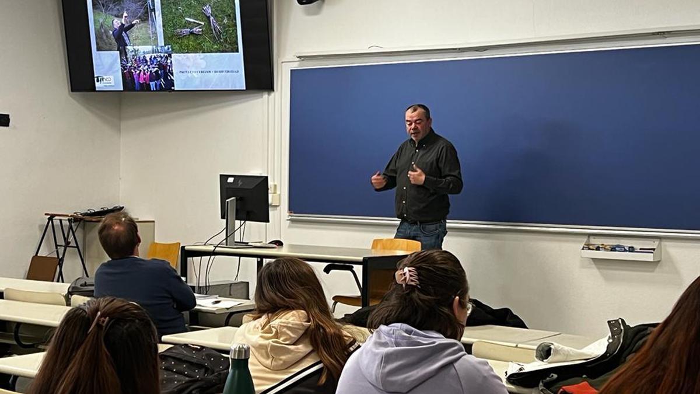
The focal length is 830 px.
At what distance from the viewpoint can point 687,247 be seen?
5.92m

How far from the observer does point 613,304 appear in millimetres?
6207

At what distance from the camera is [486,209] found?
669 cm

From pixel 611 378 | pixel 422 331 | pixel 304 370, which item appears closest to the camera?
pixel 611 378

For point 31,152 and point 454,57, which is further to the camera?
point 31,152

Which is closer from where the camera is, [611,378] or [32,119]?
[611,378]

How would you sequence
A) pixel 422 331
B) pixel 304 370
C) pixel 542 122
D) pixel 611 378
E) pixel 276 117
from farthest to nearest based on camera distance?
pixel 276 117, pixel 542 122, pixel 304 370, pixel 422 331, pixel 611 378

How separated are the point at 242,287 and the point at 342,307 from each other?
1.27 meters

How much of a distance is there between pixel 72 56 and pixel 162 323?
5.16 m

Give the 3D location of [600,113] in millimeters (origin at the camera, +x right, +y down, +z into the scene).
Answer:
(1859, -619, 6184)

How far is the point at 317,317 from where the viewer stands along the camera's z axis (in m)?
2.76

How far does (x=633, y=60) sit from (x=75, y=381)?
542 centimetres

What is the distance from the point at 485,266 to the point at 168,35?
3867 mm

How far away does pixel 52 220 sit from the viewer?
839 cm

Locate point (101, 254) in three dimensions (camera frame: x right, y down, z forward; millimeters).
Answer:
(-2555, 588, 8578)

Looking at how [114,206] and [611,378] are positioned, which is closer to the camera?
[611,378]

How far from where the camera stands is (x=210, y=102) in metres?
8.32

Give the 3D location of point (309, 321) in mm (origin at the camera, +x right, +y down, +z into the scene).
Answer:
(-133, 409, 2729)

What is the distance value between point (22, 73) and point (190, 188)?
196 centimetres

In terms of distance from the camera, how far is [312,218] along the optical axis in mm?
7617

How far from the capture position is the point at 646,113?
6.00 meters

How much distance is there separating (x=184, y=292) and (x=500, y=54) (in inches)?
139

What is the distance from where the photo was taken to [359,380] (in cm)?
204
